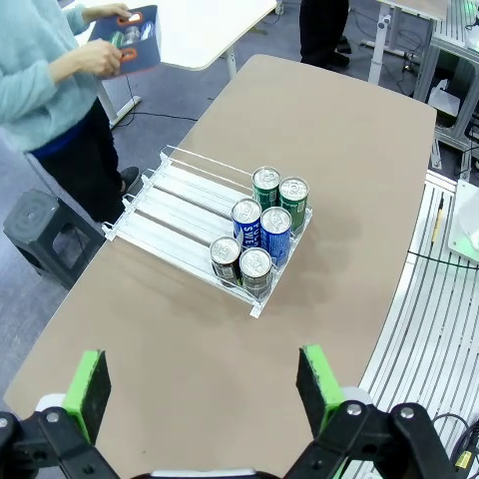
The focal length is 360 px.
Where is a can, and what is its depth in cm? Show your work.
Pixel: (275, 232)
Opposite edges: (260, 237), (289, 237)
Span in pixels = 289 - 260 = 29 px
True span ≈ 4.9 cm
Distance from the camera = focal length × true span / span in pixels = 360 × 4.9 / 29 = 60.8 cm
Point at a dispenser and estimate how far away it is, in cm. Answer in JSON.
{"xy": [182, 200], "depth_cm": 79.6}
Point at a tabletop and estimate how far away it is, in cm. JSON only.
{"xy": [213, 339], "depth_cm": 64.4}
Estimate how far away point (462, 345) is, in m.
0.66
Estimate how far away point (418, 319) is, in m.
0.71
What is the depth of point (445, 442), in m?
0.57
